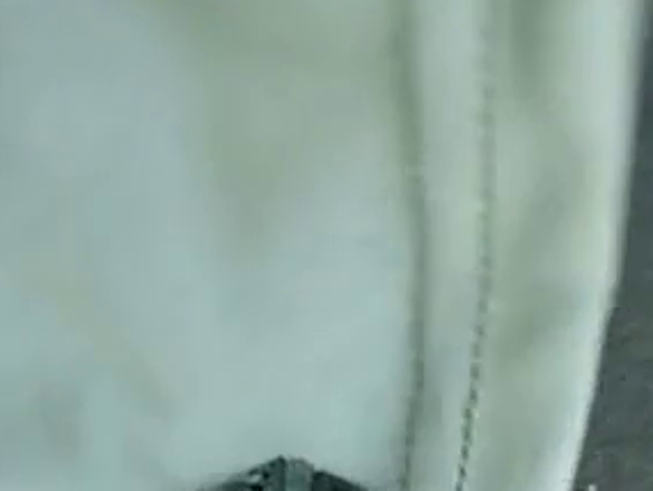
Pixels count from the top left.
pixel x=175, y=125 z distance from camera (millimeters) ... 121
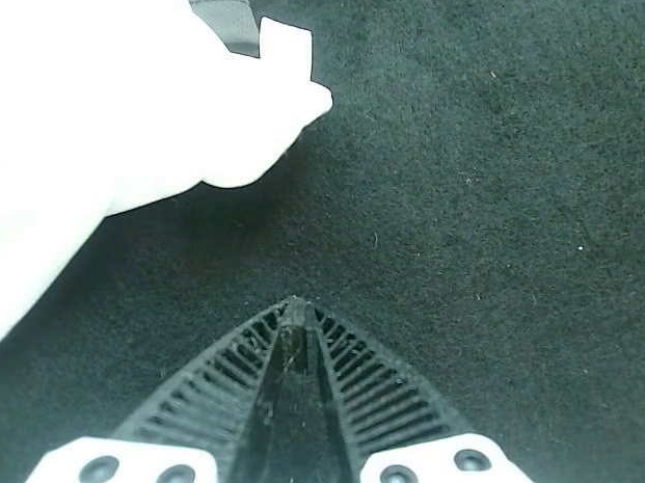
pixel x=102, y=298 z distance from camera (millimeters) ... 145
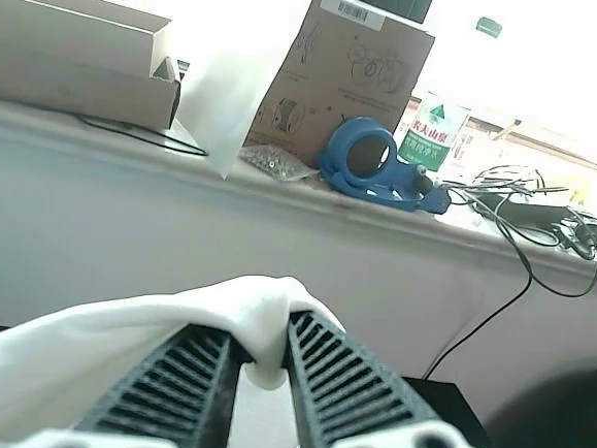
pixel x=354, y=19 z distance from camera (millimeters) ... 527
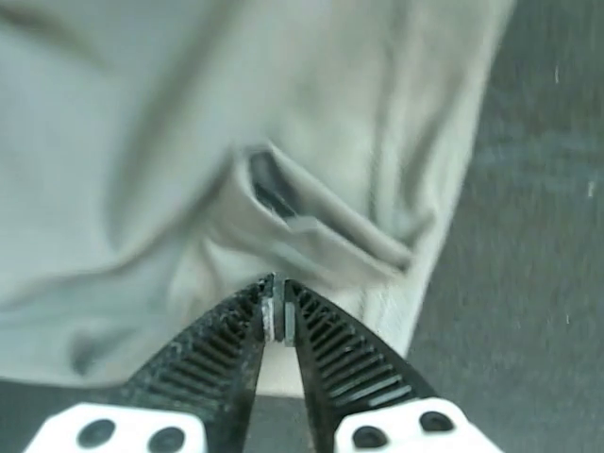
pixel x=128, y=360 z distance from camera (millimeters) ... 156
